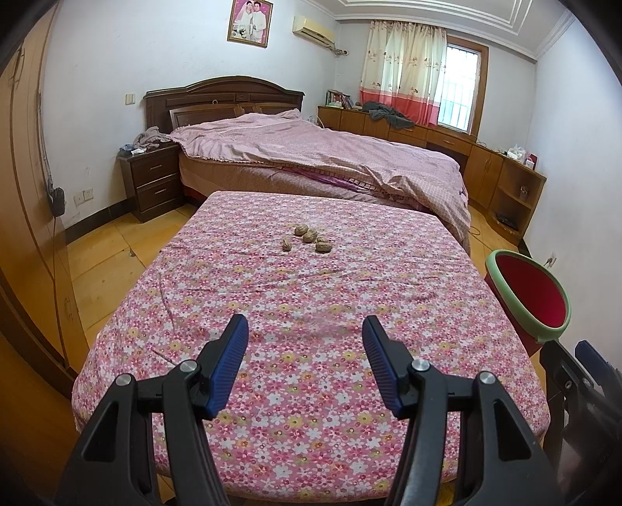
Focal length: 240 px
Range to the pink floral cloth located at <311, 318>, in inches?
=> Somewhere near 10 in.
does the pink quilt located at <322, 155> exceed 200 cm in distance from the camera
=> No
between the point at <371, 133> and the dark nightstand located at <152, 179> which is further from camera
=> The point at <371, 133> is farther.
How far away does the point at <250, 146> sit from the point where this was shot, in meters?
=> 1.31 m, roughly.
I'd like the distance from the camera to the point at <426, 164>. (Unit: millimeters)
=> Looks like 1354 mm.
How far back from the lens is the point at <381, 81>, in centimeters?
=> Approximately 269 cm.
